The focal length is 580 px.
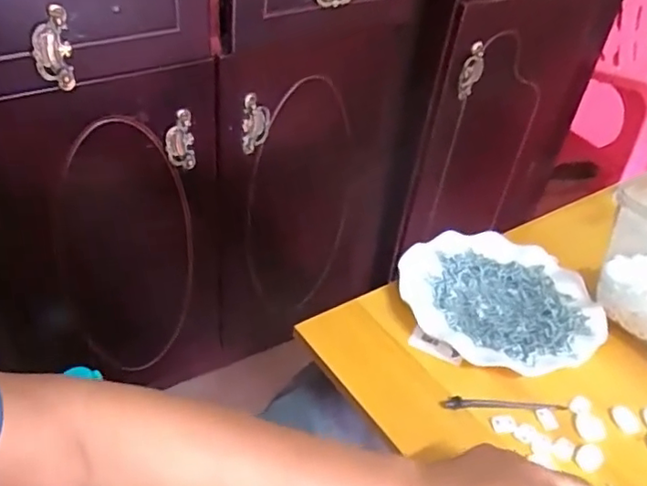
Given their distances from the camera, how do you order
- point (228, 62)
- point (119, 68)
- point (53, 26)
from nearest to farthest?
point (53, 26) < point (119, 68) < point (228, 62)

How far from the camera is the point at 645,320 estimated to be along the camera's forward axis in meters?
0.578

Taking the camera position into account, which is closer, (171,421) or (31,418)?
(31,418)

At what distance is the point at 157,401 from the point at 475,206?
87.9 cm

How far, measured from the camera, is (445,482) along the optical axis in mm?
406

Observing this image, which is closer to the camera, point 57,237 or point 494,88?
point 57,237

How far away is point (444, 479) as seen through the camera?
408mm

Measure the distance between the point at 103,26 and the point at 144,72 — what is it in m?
0.078

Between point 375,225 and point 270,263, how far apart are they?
20.9 centimetres

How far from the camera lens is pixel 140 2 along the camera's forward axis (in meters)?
0.601

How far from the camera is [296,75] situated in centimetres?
79.1

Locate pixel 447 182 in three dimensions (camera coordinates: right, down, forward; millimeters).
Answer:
(217, -110, 1078)

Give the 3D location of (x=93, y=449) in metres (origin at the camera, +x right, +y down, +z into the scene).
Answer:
(-0.142, 0.127, 0.350)

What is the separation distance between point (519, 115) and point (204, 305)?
64.2 centimetres

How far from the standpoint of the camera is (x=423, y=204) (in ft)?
3.547

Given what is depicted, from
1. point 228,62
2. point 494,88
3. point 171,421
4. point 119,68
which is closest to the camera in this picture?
point 171,421

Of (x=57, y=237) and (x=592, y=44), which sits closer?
(x=57, y=237)

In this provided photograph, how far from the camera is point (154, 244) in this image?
817 mm

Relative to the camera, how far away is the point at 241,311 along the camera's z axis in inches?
39.92

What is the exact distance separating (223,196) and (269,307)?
25.0 centimetres

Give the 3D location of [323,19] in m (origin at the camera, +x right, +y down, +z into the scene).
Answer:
(-0.002, -0.292, 0.758)

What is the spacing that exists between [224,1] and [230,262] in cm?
43.4

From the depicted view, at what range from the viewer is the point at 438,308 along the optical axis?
23.61 inches
